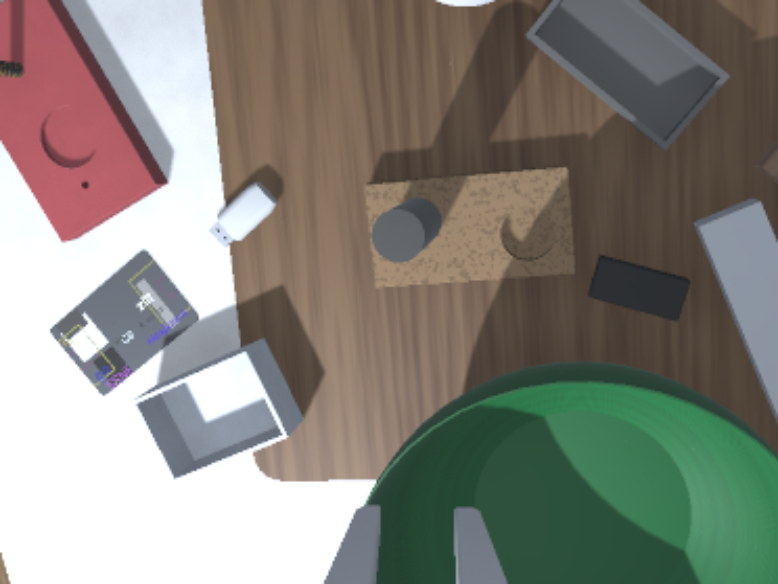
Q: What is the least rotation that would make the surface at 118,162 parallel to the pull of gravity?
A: 90°
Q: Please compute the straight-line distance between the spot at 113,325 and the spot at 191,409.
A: 7.1 cm
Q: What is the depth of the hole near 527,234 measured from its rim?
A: 0.6 cm
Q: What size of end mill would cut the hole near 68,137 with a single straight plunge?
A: 3.6 cm
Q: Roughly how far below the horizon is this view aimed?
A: 73°
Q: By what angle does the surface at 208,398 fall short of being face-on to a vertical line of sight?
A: 0°
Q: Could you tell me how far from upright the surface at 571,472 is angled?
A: 90°
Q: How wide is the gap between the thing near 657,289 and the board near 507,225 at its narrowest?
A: 1.1 cm
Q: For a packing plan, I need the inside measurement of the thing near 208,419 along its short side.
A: 5.0 cm
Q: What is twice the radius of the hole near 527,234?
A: 2.9 cm
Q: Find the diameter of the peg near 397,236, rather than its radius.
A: 2.6 cm
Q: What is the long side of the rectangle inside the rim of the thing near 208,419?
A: 7.4 cm
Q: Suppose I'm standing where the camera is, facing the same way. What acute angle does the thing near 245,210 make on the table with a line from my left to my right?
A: 42°
